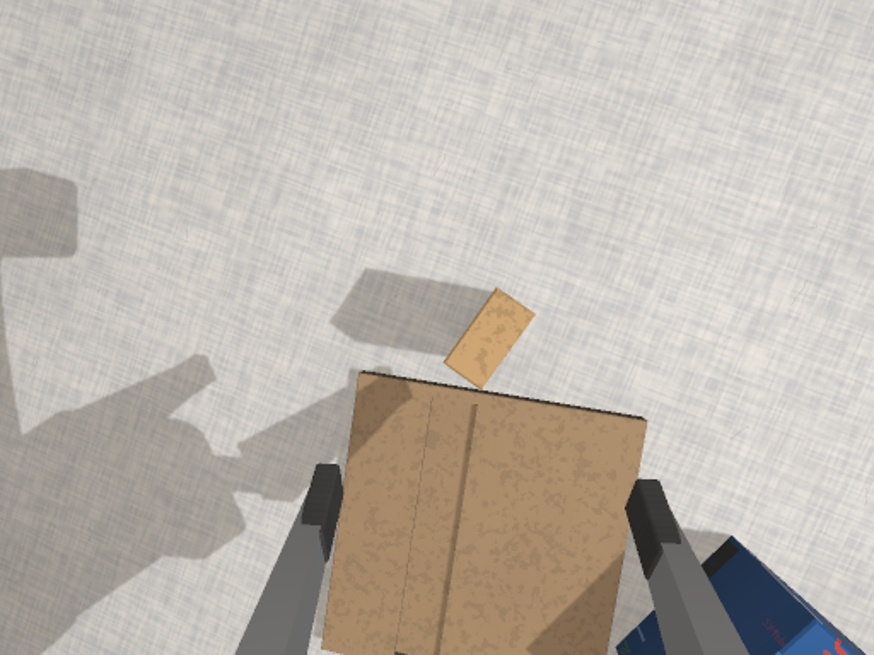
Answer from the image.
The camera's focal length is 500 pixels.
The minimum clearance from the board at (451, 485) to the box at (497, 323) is 0.5 inches.
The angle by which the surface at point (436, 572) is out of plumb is 90 degrees.
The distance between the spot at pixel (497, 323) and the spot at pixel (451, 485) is 4.0 inches.
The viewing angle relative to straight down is 8 degrees.
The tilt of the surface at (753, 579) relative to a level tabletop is 90 degrees.
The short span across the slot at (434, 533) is 0.8 inches.
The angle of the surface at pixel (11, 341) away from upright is 90 degrees.
